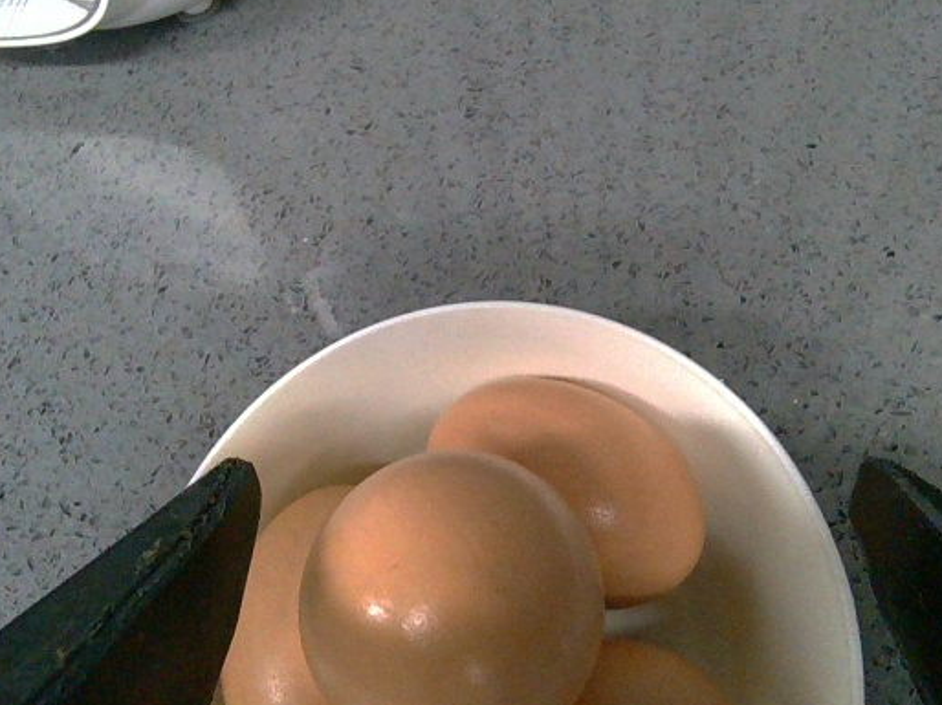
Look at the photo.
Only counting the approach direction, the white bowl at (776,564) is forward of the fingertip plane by 0.8 cm.
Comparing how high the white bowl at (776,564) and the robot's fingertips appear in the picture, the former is lower.
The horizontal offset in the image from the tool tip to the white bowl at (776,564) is 4.1 cm right.
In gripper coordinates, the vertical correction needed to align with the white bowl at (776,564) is 2.6 cm down.
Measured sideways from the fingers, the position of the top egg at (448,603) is 1.2 cm left.
